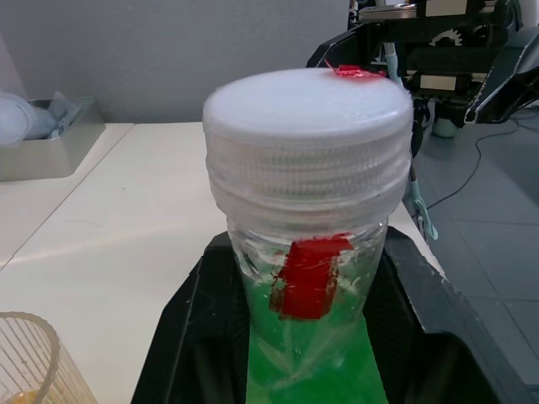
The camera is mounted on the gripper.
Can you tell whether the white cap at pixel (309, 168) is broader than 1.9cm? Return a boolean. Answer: True
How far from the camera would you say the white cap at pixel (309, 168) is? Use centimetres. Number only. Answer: 5.0
